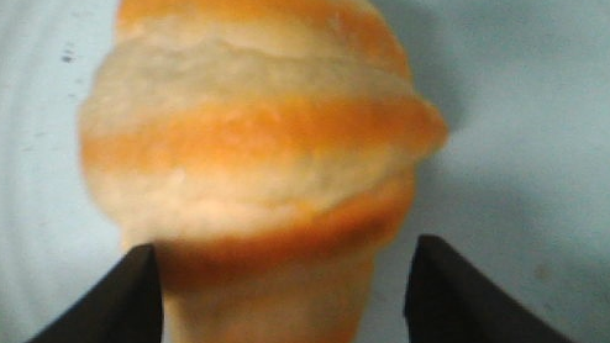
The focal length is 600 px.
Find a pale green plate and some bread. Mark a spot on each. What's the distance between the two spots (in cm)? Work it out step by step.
Pale green plate: pixel (545, 61), depth ≈ 17.5 cm
Bread: pixel (254, 121), depth ≈ 12.0 cm
Difference across the image ≈ 8.2 cm
Depth difference = 17.5 - 12.0 = 5.5 cm
Distance = √(difference across the image² + depth difference²) = √(8.2² + 5.5²) = 9.9 cm
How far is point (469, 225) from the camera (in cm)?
16.6
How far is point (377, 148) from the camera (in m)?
0.128
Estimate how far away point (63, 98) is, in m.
0.176
